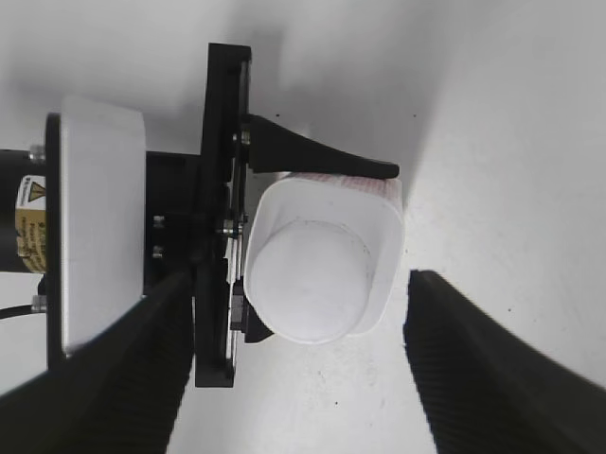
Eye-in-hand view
**I'm trying to tell which is farther from the camera, the surface at column 222, row 297 or the squarish bottle at column 374, row 213.**
the surface at column 222, row 297

**How far does the camera sit from the round flat cap at column 312, row 270? Answer in centimetres.**
14.6 cm

**How far into the scene is the surface at column 530, row 233, counting from the camera? Answer in centimetres.**
25.3 cm

**What's the distance from my viewpoint to the surface at column 415, row 20? Answer in centimetres.**
24.3 cm

**Camera distance of the surface at column 112, row 202? Answer in centimetres.**
12.9 cm

**Measure how far the surface at column 418, row 260 and the round flat cap at column 312, row 270 are from each other. Answer in centimetres.**
13.9 cm

**which is nearer, the surface at column 47, row 25 or the surface at column 507, row 55**
the surface at column 507, row 55

**Tell me the distance from the viewpoint to the surface at column 418, row 260. Answer in centimetres.**
27.0 cm

